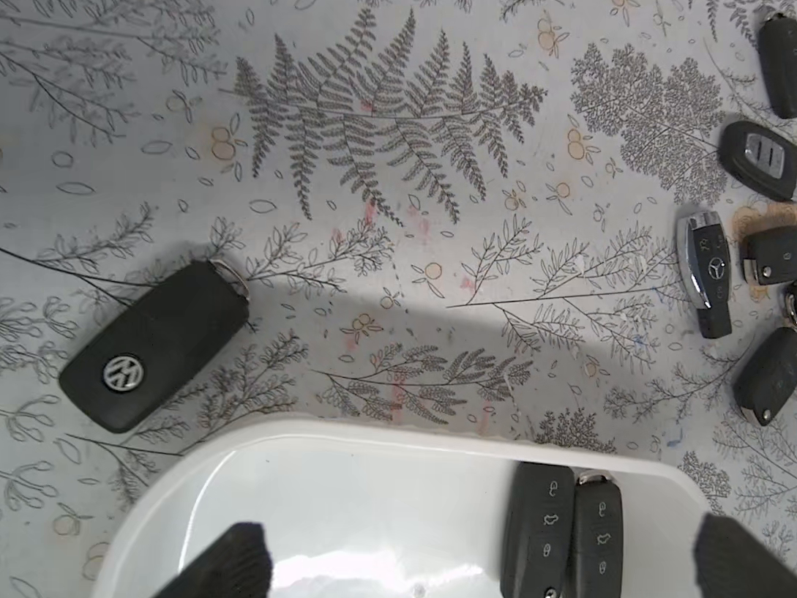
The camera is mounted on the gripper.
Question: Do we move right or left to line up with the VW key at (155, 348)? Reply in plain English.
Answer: For alignment with the VW key at (155, 348), the direction of travel is left.

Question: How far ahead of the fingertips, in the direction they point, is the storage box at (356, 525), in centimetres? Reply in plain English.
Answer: To be level with the storage box at (356, 525), the gripper must still advance 8.7 centimetres.

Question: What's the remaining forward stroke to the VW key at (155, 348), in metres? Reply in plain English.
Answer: Looking down the gripper's axis, the fingertips are behind the VW key at (155, 348) by 0.091 metres.

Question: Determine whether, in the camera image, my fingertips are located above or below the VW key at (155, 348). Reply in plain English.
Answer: The fingertips appear below the VW key at (155, 348) in the camera image.

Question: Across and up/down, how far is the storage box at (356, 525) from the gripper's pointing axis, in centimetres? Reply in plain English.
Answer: In the end effector's frame, pointing the fingers straight at the storage box at (356, 525) calls for a shift of 5.3 centimetres left and 11.4 centimetres down.

